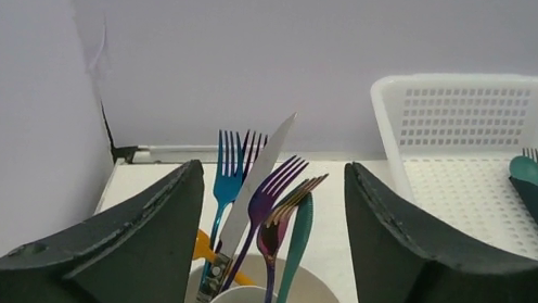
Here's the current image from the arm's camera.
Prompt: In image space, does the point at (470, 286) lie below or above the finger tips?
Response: below

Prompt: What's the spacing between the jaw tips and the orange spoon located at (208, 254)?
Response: 19.7 cm

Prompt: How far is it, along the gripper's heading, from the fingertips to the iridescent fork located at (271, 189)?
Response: 7.9 cm

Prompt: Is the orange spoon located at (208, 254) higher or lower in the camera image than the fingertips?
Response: lower

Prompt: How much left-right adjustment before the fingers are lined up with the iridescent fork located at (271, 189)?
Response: 0.9 cm to the left

